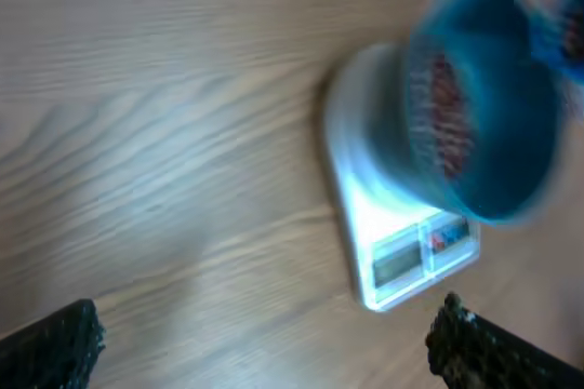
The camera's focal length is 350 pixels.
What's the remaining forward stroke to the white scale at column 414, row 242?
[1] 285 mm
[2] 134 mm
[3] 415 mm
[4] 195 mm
4
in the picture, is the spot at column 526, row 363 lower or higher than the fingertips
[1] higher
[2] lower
2
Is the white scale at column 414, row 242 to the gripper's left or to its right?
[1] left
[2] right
2
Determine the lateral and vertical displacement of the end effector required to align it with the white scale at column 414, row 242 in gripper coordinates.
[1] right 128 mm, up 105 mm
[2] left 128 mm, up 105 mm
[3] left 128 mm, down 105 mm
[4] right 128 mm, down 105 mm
4
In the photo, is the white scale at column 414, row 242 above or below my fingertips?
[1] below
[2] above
2
